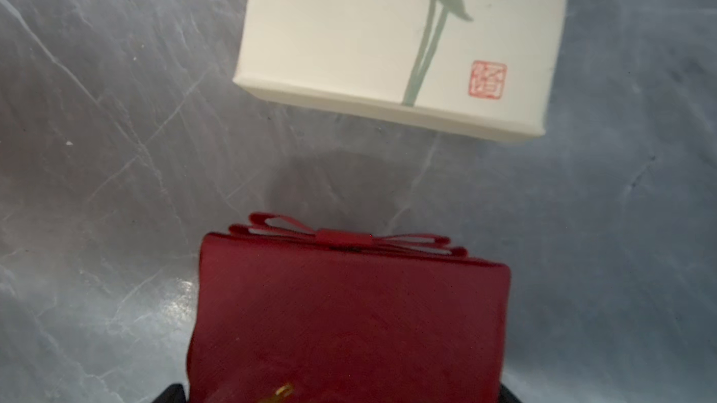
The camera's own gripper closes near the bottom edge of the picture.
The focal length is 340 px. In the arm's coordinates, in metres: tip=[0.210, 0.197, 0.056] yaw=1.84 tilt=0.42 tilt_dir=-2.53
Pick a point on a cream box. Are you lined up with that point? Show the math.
Cream box: pixel (397, 13)
Where the gripper would land: (337, 401)
Error right in the picture ≈ 0.015 m
Error up in the picture ≈ 0.099 m
Picture right, in the arm's axes = (cos(yaw), sin(yaw)) = (cos(1.84), sin(1.84)) = (-0.266, 0.964)
Picture up, in the arm's axes = (-sin(yaw), cos(yaw)) = (-0.964, -0.266)
Move = error right × picture right + error up × picture up = 0.015 × (-0.266, 0.964) + 0.099 × (-0.964, -0.266) = (-0.099, -0.012) m
New position = tip + move = (0.210, 0.197) + (-0.099, -0.012) = (0.111, 0.185) m
Distance to move = √((-0.099)² + (-0.012)²) = 0.100 m
Lined up (within 0.02 m)? 0.100 ≥ 0.02, so no
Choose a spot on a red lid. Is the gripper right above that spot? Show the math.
Red lid: pixel (342, 358)
Where the gripper would land: (337, 401)
Error right in the picture ≈ 0.002 m
Error up in the picture ≈ 0.015 m
Picture right, in the arm's axes = (cos(yaw), sin(yaw)) = (cos(1.84), sin(1.84)) = (-0.266, 0.964)
Picture up, in the arm's axes = (-sin(yaw), cos(yaw)) = (-0.964, -0.266)
Move = error right × picture right + error up × picture up = 0.002 × (-0.266, 0.964) + 0.015 × (-0.964, -0.266) = (-0.015, -0.002) m
New position = tip + move = (0.210, 0.197) + (-0.015, -0.002) = (0.195, 0.195) m
Distance to move = √((-0.015)² + (-0.002)²) = 0.015 m
Lined up (within 0.02 m)? 0.015 < 0.02, so yes
